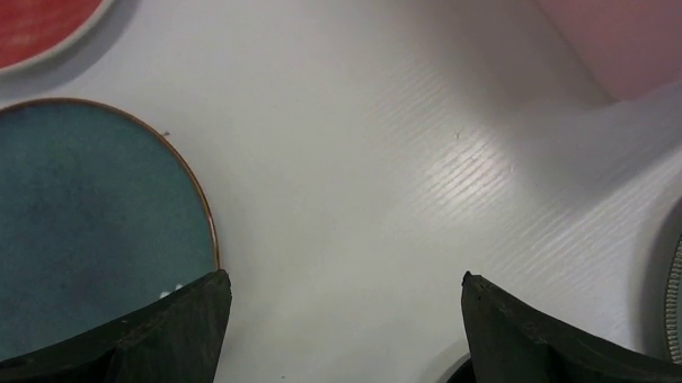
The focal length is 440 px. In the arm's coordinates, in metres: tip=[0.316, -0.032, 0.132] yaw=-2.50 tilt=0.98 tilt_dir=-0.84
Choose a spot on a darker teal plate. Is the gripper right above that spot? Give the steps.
Darker teal plate: at (91, 219)
Where the gripper would land: (380, 280)
Offset right in the picture ~ -0.187 m
Offset up in the picture ~ 0.041 m
Picture right, in the arm's axes = (cos(yaw), sin(yaw)) = (cos(-2.50), sin(-2.50)) = (-0.801, -0.598)
Picture up, in the arm's axes = (-sin(yaw), cos(yaw)) = (0.598, -0.801)
Move = offset right * picture right + offset up * picture up = -0.187 * (-0.801, -0.598) + 0.041 * (0.598, -0.801) = (0.174, 0.079) m
Target = tip + move = (0.316, -0.032) + (0.174, 0.079) = (0.490, 0.047) m
Length of the move = sqrt(0.174**2 + 0.079**2) = 0.191 m
Lined up (within 0.02 m)? 0.191 >= 0.02, so no
